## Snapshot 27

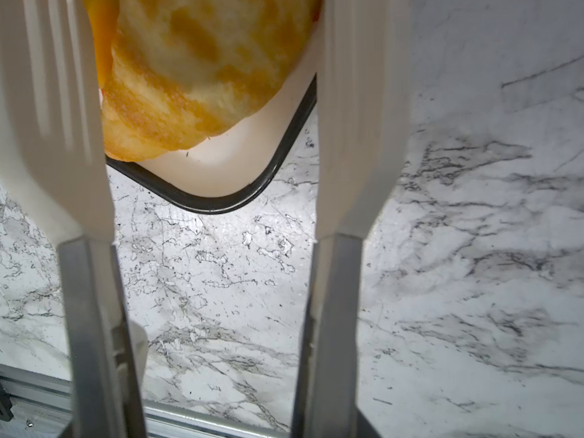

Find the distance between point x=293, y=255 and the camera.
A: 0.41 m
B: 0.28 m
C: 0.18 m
C
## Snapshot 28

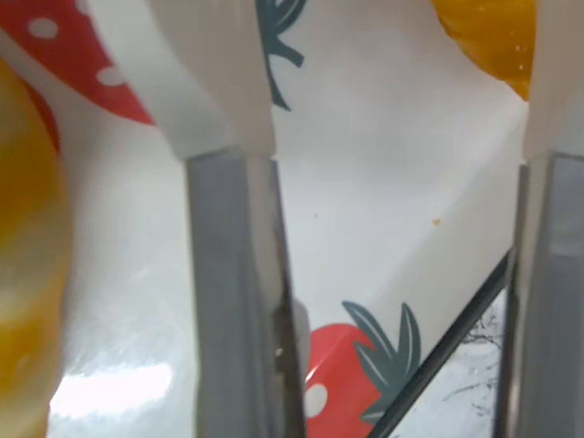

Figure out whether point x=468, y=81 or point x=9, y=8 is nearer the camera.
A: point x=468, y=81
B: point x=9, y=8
B
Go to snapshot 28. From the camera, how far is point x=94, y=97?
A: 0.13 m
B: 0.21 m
A
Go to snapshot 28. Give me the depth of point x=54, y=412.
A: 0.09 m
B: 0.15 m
B
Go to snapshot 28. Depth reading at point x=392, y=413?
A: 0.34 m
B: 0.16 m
B
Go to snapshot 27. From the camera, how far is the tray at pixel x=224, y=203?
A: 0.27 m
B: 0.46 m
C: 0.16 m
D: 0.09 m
C
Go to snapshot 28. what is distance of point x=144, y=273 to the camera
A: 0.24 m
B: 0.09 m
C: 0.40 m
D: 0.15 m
D
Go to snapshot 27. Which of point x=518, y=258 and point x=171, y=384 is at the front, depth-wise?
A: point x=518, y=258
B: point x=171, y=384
A
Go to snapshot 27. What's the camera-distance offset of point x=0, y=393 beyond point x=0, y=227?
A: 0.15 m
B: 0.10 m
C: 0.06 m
B
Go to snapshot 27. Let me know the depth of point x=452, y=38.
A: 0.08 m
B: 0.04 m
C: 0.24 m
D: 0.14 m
D
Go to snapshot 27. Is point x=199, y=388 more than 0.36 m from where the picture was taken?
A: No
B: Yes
A
